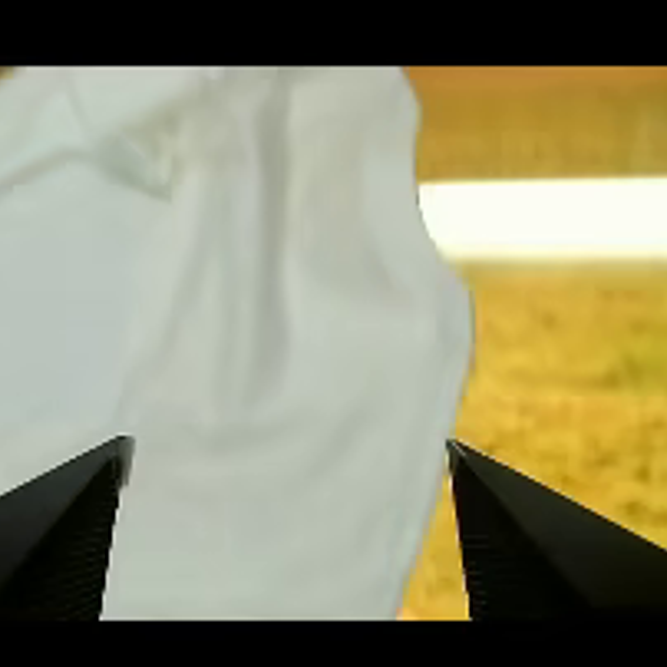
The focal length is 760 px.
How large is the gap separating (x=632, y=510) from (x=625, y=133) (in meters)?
0.201

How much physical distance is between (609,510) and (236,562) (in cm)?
19.5

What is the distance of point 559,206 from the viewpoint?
434mm

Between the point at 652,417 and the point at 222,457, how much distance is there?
226mm

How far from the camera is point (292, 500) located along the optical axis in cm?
40.3

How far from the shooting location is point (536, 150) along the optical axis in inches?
17.42

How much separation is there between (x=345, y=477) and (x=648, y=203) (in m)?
0.217

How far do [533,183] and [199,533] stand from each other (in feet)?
0.887

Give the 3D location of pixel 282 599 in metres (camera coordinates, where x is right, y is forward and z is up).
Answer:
(-0.027, 0.392, -0.141)

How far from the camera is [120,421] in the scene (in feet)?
1.416

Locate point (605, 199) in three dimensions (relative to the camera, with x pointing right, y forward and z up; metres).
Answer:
(0.147, 0.428, 0.072)

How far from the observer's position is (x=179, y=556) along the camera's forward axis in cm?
40.7

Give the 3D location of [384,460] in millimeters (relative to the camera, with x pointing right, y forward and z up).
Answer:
(27, 401, -68)

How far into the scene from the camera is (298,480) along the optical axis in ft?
1.331

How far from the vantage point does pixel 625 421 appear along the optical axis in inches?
15.71

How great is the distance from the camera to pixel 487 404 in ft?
1.364

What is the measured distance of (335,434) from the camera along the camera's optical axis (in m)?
0.408
